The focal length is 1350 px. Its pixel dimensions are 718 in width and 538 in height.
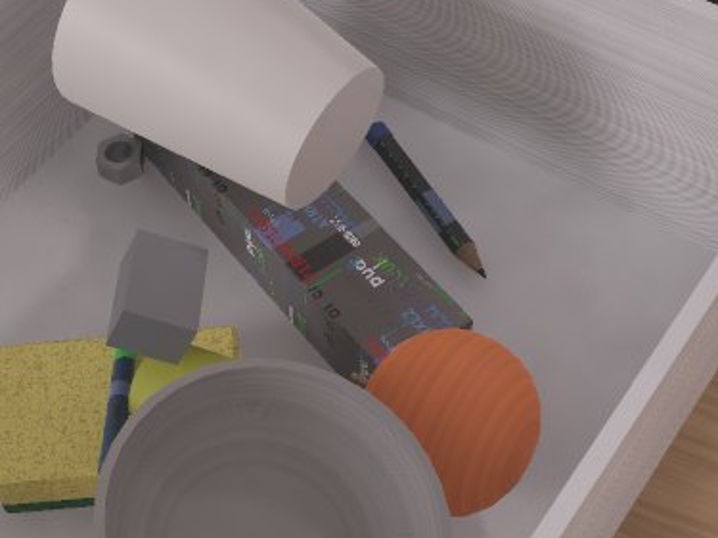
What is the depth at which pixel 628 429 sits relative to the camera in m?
0.386

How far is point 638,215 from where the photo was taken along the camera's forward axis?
1.912ft

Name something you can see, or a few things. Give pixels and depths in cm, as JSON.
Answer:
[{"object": "bowl", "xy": [272, 533], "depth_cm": 41.6}, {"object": "block", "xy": [157, 297], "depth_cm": 44.5}]

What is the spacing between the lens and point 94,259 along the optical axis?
22.41 inches

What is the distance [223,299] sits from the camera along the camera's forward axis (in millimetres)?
557

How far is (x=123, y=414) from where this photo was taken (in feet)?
1.514

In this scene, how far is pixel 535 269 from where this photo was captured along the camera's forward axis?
566 millimetres

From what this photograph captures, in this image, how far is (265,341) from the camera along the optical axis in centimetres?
54.4

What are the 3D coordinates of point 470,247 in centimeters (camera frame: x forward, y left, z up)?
(56.1, -4.6, 0.9)

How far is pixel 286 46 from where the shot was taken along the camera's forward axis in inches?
18.22

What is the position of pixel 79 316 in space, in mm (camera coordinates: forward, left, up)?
(552, 115, -20)
